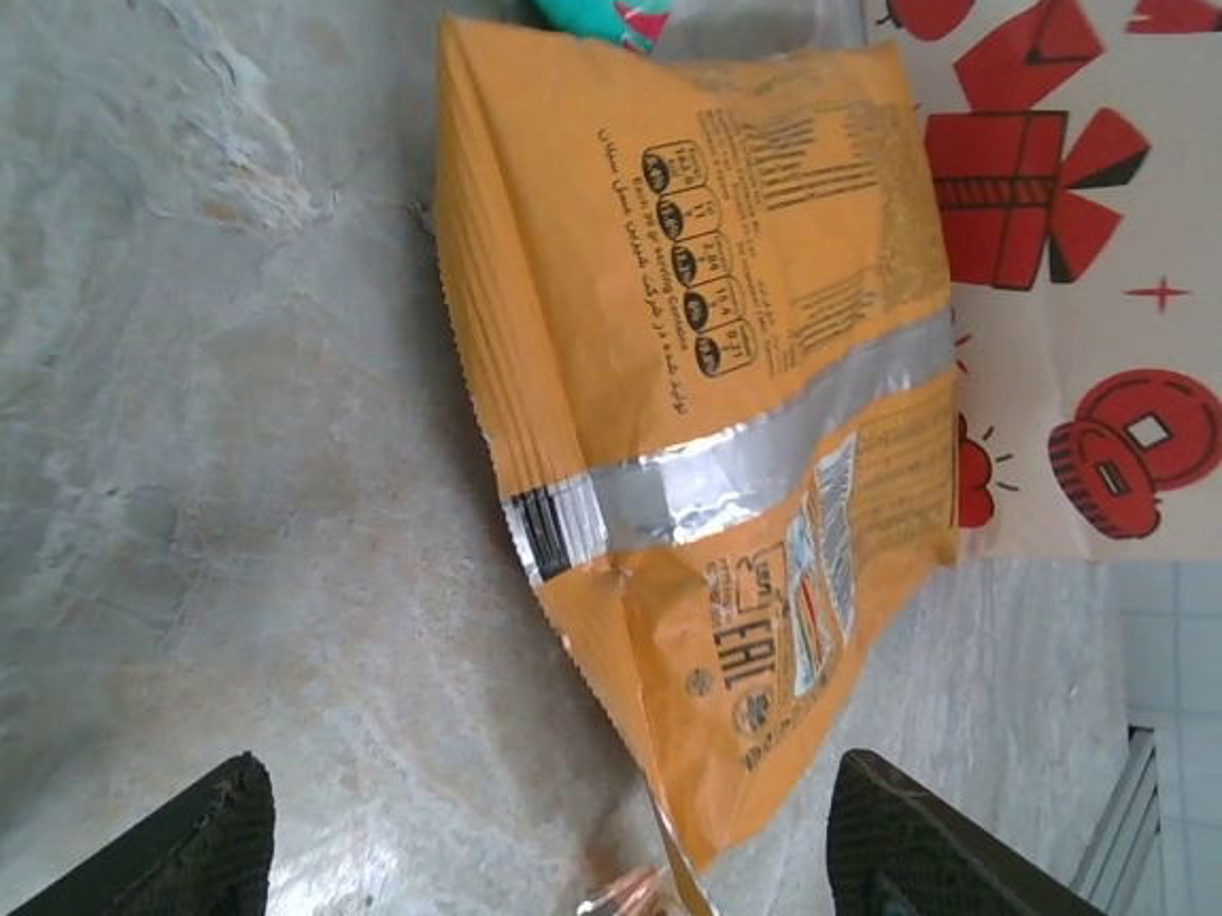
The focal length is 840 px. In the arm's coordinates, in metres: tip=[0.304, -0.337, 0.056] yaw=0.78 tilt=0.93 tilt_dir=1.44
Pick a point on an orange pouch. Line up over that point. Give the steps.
Orange pouch: pixel (710, 381)
Going straight down, the gripper lands at: (327, 735)
Offset right in the picture ≈ 0.051 m
Offset up in the picture ≈ 0.057 m
Picture right, in the arm's axes = (cos(yaw), sin(yaw)) = (cos(0.78), sin(0.78)) = (0.711, 0.703)
Picture up, in the arm's axes = (-sin(yaw), cos(yaw)) = (-0.703, 0.711)
Move = offset right × picture right + offset up × picture up = 0.051 × (0.711, 0.703) + 0.057 × (-0.703, 0.711) = (-0.004, 0.076) m
Goal = tip + move = (0.304, -0.337) + (-0.004, 0.076) = (0.300, -0.261) m
Length of the move = √((-0.004)² + 0.076²) = 0.076 m
Lined up before the move (within 0.02 m)? 0.076 ≥ 0.02, so no
